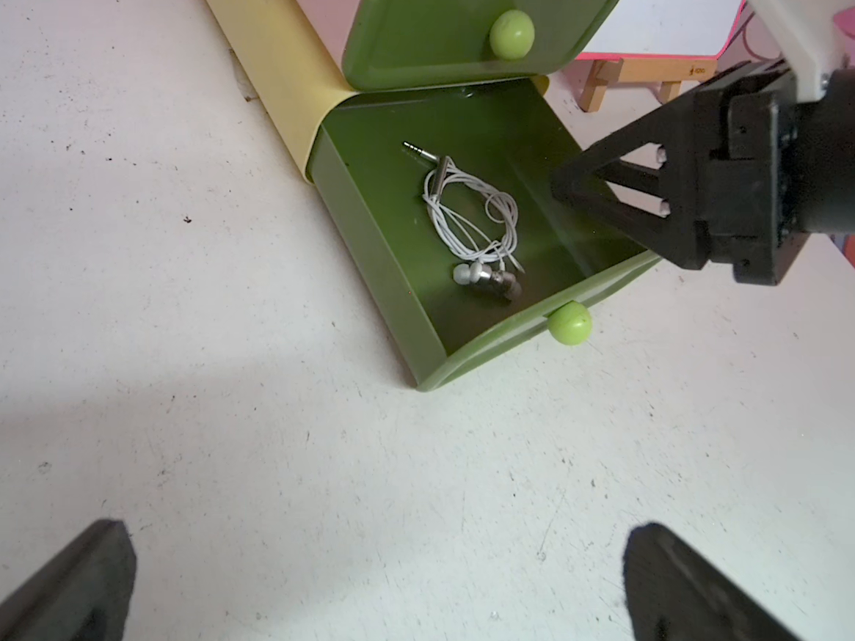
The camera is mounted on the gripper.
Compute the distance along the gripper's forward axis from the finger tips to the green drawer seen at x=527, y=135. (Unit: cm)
33.6 centimeters
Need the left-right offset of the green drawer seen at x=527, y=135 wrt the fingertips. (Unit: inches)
Right: 4.3 inches
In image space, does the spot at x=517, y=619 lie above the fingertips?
No
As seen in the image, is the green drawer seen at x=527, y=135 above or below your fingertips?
Above
